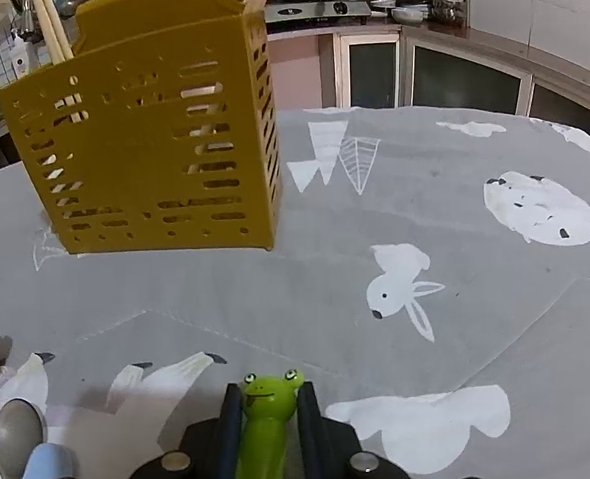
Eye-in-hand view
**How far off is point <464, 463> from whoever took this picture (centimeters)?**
11.0

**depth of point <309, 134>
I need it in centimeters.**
32.2

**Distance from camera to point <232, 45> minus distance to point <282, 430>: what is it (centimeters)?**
4.0

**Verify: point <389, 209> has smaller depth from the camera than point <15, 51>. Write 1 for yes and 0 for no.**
1

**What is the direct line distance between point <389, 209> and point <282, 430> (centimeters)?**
16.6

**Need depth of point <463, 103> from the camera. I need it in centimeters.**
118.1

